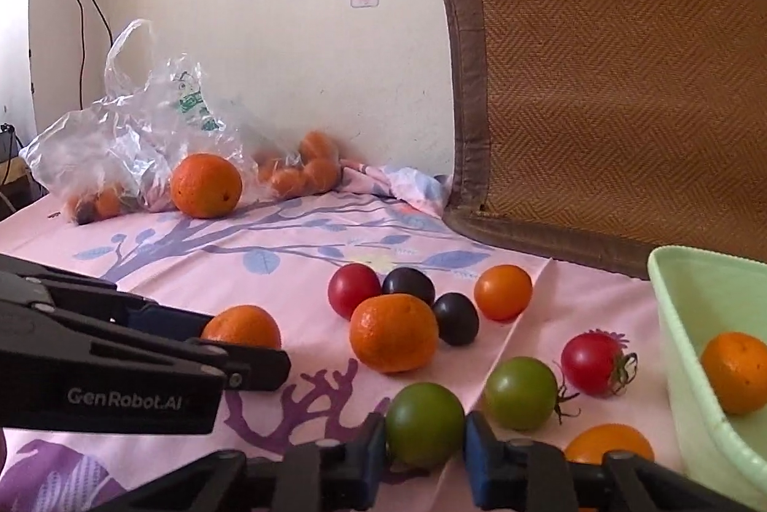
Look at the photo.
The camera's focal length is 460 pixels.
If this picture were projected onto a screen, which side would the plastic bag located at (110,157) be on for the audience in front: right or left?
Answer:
left
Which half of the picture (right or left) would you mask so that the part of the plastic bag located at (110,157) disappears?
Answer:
left
